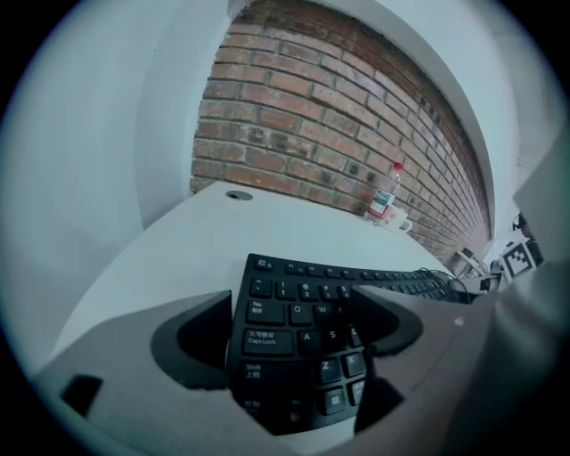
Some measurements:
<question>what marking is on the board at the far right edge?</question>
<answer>It has a black and white blocky square pattern, like a fiducial marker.</answer>
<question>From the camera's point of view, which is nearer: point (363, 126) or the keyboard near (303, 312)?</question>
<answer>The keyboard near (303, 312).</answer>
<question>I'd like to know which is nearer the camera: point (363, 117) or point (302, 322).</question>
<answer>Point (302, 322).</answer>
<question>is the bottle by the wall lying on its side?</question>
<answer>No, it's upright.</answer>
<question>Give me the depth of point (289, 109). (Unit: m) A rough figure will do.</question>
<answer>0.30 metres.</answer>
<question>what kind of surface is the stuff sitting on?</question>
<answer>It's on a plain white tabletop.</answer>
